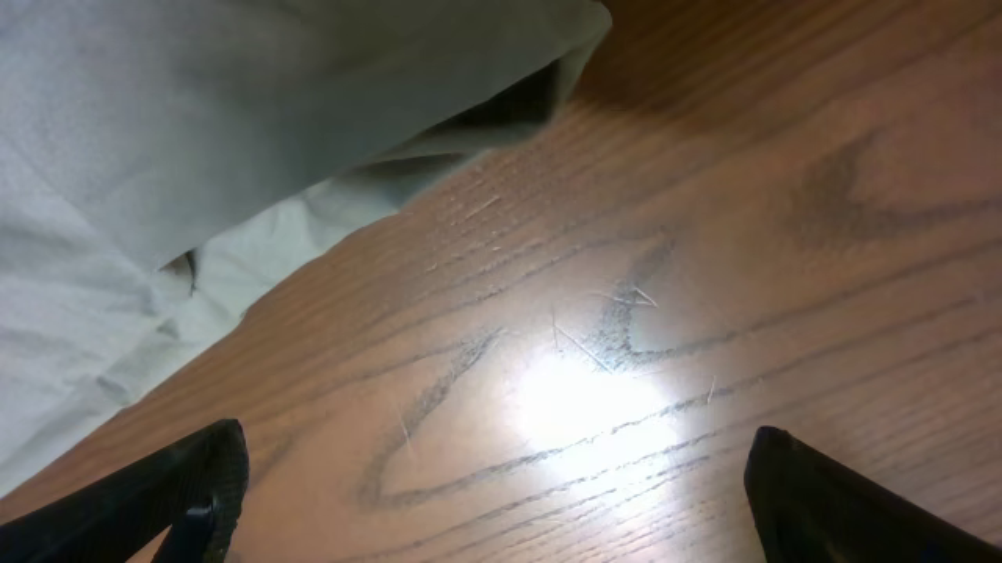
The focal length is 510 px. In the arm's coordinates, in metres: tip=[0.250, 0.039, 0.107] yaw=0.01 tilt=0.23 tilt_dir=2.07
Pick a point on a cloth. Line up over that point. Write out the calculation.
Cloth: at (346, 80)
Spot straight below the gripper: (530, 298)
Offset right in the picture ≈ -0.044 m
Offset up in the picture ≈ 0.075 m
Picture right, in the arm's axes = (cos(yaw), sin(yaw)) = (cos(0.01), sin(0.01)) = (1.000, 0.010)
Picture up, in the arm's axes = (-sin(yaw), cos(yaw)) = (-0.010, 1.000)
Move = offset right · picture right + offset up · picture up = -0.044 · (1.000, 0.010) + 0.075 · (-0.010, 1.000) = (-0.045, 0.075) m
New position = tip + move = (0.250, 0.039) + (-0.045, 0.075) = (0.205, 0.114) m
Length of the move = √((-0.045)² + 0.075²) = 0.087 m
Lined up already (within 0.02 m)? 0.087 ≥ 0.02, so no
